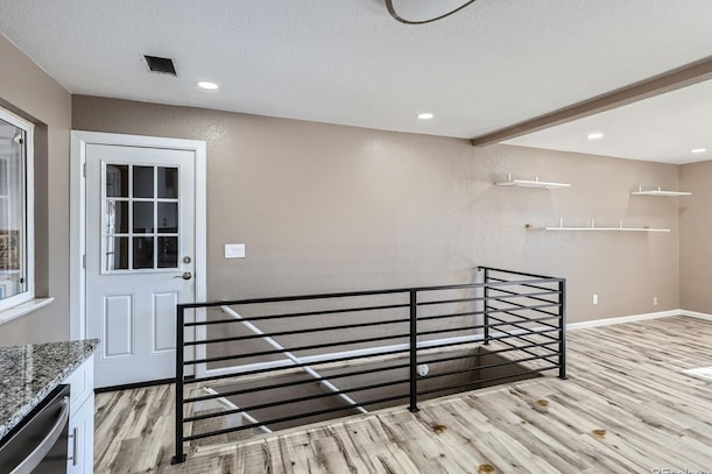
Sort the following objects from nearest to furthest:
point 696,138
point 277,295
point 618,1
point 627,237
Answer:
point 618,1 < point 277,295 < point 696,138 < point 627,237

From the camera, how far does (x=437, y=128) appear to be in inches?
151

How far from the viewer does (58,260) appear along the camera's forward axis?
2643 mm

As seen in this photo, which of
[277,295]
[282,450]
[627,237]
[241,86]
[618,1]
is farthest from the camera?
[627,237]

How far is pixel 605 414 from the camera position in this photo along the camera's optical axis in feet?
8.54

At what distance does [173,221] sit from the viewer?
3128 millimetres

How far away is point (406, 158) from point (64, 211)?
10.2 feet

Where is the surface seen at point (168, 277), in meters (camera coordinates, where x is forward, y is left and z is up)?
(3.11, 1.62, -0.35)

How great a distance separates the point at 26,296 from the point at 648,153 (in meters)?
6.81

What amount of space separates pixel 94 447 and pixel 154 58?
2.46 meters

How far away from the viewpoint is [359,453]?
2149 millimetres

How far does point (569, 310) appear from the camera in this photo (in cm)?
486

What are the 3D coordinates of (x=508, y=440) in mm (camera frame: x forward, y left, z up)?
(2281, -963, -1285)

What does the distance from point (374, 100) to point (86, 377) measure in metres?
2.62

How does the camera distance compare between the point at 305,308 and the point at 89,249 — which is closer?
the point at 89,249

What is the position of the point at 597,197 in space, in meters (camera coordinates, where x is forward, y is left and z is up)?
(5.08, -3.39, 0.56)

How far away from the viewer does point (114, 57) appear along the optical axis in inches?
87.8

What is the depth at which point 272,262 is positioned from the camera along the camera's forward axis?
3410mm

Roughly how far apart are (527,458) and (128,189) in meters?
3.48

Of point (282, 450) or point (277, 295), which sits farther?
point (277, 295)

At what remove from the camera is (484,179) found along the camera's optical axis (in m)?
4.38

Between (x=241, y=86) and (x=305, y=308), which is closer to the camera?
(x=241, y=86)

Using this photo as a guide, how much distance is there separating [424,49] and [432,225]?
7.34 ft
